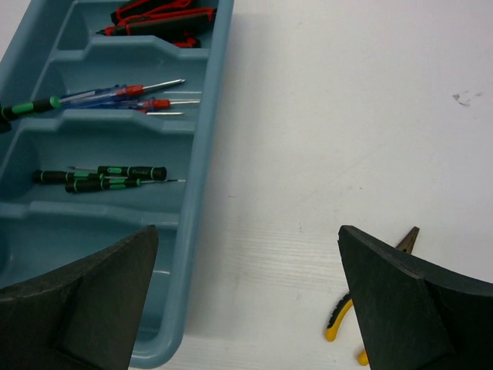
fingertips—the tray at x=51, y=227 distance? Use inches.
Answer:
approx. 12.2 inches
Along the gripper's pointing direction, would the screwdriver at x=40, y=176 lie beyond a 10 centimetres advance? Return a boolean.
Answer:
true
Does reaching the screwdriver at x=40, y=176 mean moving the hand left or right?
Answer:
left
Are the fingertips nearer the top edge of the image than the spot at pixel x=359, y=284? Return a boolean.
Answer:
true
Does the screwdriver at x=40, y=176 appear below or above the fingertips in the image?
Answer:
above
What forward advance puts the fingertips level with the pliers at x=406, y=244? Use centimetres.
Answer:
approx. 9.4 centimetres
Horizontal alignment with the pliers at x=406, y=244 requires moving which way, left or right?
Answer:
right
